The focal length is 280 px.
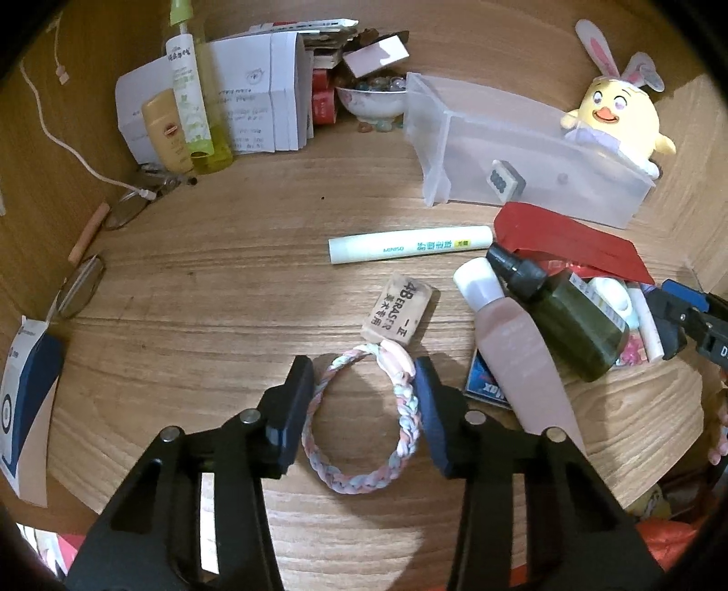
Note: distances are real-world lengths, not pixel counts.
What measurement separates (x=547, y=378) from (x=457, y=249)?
0.10 metres

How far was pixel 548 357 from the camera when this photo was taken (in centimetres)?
11.1

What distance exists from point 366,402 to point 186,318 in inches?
4.56

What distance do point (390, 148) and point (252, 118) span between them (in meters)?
0.15

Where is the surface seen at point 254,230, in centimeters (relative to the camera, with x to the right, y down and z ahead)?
(-7.9, -4.6, 18.8)

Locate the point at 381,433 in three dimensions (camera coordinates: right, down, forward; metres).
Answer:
(0.008, 0.061, 0.111)

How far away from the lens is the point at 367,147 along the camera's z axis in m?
0.27

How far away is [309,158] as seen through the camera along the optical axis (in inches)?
9.96

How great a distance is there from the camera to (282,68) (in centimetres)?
18.4

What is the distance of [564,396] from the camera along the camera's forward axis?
101mm

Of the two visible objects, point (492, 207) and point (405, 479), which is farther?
point (492, 207)

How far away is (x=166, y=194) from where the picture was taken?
0.23 m

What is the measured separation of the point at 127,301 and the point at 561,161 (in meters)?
0.35

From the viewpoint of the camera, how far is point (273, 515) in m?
0.09

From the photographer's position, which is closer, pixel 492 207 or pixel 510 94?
pixel 492 207

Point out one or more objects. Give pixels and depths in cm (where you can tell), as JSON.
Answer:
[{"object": "wooden desk", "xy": [228, 296], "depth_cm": 15.4}, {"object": "eraser", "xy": [397, 310], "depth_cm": 13.5}, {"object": "braided bracelet", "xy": [360, 423]}]

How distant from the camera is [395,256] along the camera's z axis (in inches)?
6.58

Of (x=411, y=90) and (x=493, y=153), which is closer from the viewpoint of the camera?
(x=493, y=153)
